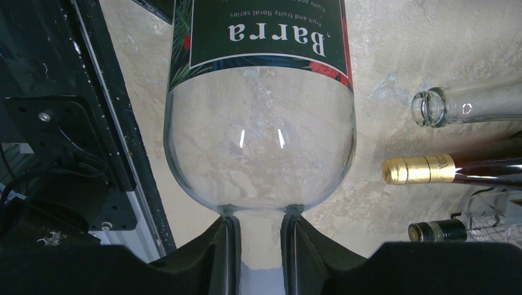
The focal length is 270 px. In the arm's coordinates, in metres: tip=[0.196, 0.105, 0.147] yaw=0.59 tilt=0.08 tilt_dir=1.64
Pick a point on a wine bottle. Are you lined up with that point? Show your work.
Wine bottle: pixel (488, 222)
Where the gripper would land: (255, 96)
Error right in the image ≈ 0.289 m
Error up in the image ≈ -0.158 m
Image right, in the arm's axes = (cos(yaw), sin(yaw)) = (cos(0.59), sin(0.59)) = (0.831, 0.556)
Image up, in the arm's axes = (-sin(yaw), cos(yaw)) = (-0.556, 0.831)
Move = error right * image right + error up * image up = 0.289 * (0.831, 0.556) + (-0.158) * (-0.556, 0.831) = (0.328, 0.029) m
Goal = tip + move = (0.196, 0.105) + (0.328, 0.029) = (0.524, 0.134) m
Distance to move = sqrt(0.328^2 + 0.029^2) = 0.329 m
Lined up (within 0.02 m)? 0.329 >= 0.02, so no
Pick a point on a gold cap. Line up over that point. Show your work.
Gold cap: pixel (428, 169)
Where the gripper would land: (255, 96)
Error right in the image ≈ 0.173 m
Error up in the image ≈ -0.060 m
Image right, in the arm's axes = (cos(yaw), sin(yaw)) = (cos(0.59), sin(0.59)) = (0.831, 0.556)
Image up, in the arm's axes = (-sin(yaw), cos(yaw)) = (-0.556, 0.831)
Move = error right * image right + error up * image up = 0.173 * (0.831, 0.556) + (-0.060) * (-0.556, 0.831) = (0.177, 0.046) m
Goal = tip + move = (0.196, 0.105) + (0.177, 0.046) = (0.373, 0.151) m
Distance to move = sqrt(0.177^2 + 0.046^2) = 0.183 m
Lined up to begin with (within 0.02 m)? 0.183 >= 0.02, so no
